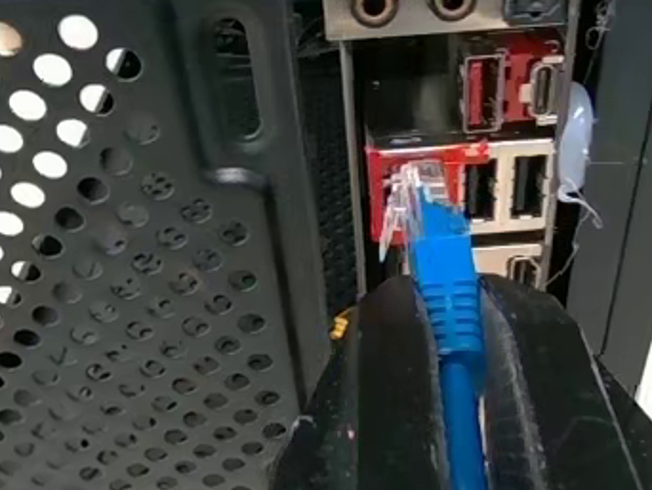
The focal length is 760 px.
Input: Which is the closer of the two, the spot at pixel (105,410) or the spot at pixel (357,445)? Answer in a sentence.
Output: That's the spot at pixel (357,445).
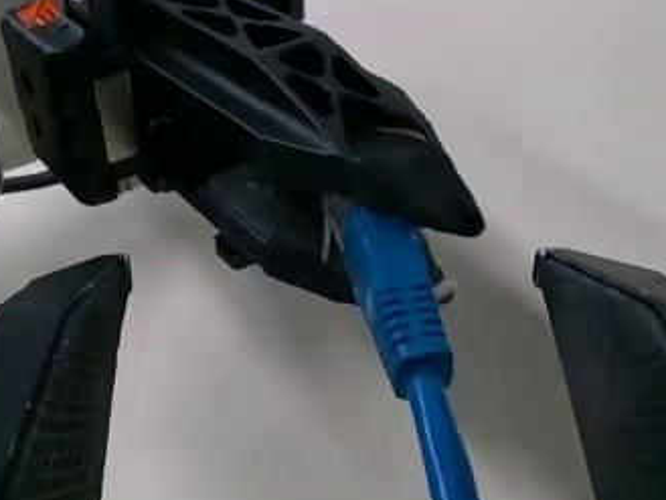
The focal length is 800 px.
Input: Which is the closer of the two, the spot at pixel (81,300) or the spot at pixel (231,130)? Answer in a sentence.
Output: That's the spot at pixel (81,300).
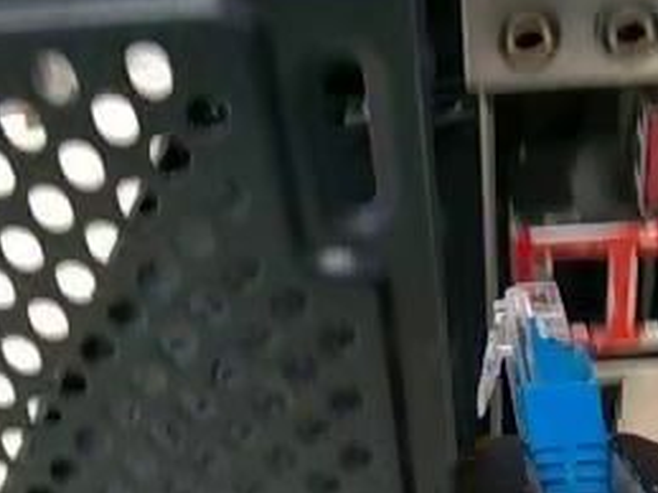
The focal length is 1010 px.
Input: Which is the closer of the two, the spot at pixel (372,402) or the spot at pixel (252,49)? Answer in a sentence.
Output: That's the spot at pixel (252,49).
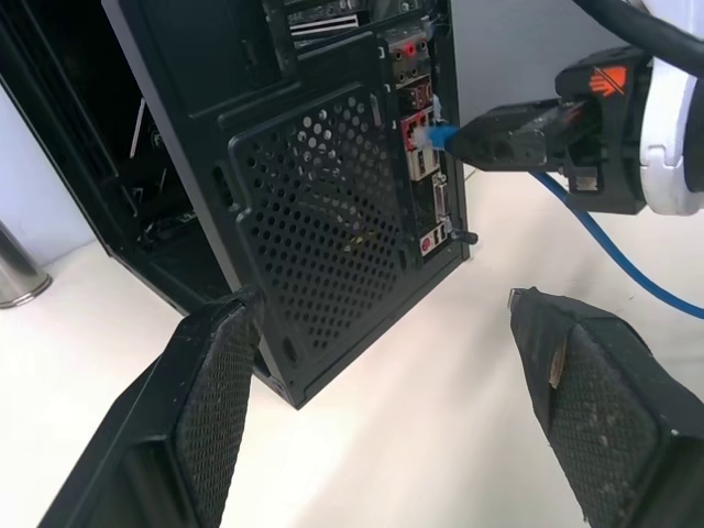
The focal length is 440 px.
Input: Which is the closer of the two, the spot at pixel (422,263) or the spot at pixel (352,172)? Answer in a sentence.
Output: That's the spot at pixel (352,172).
